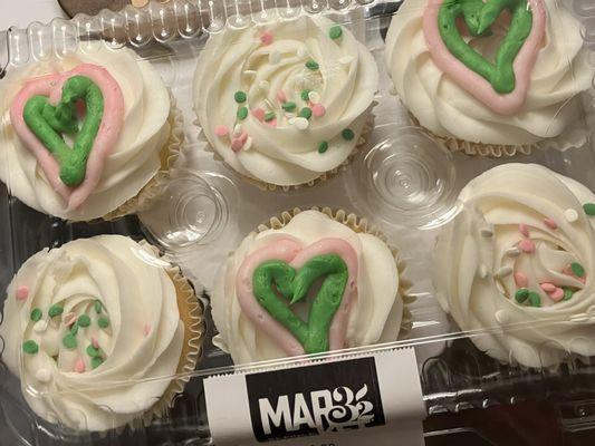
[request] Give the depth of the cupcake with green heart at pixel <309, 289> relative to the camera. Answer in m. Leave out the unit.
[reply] 0.372
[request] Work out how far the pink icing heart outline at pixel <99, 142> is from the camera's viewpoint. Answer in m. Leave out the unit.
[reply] 0.401
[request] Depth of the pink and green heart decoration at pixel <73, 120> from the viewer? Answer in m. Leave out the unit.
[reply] 0.408
